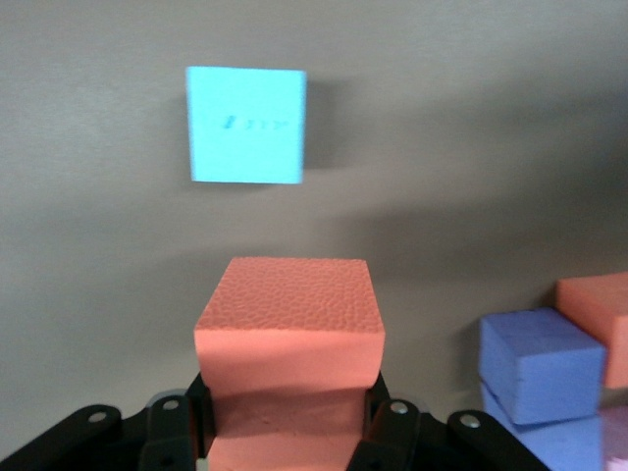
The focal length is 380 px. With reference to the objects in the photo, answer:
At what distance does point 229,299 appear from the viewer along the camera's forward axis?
131 mm

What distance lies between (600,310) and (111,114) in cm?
36.3

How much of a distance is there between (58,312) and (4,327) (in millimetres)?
47

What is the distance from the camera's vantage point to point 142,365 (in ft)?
1.04

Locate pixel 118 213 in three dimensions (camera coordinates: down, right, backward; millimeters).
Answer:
(-19, -145, -276)

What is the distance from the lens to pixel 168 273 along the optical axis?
0.29 meters

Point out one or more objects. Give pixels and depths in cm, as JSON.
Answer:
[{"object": "light blue block", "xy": [245, 125], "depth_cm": 20.3}, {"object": "orange block", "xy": [286, 324], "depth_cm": 11.8}]

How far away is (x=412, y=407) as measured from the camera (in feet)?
0.38

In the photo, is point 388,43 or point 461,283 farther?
point 461,283

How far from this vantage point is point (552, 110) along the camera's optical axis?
0.862 feet

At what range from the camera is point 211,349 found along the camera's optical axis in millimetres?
118

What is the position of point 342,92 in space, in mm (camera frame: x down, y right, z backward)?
(-99, 17, -255)

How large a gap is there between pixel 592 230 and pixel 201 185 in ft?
0.98

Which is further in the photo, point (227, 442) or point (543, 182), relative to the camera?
point (543, 182)

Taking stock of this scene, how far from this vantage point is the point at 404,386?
33.3 cm

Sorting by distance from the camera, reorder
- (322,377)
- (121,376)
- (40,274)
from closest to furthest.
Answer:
1. (322,377)
2. (40,274)
3. (121,376)

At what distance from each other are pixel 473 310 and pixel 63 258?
32.5cm

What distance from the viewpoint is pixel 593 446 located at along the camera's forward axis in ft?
0.94
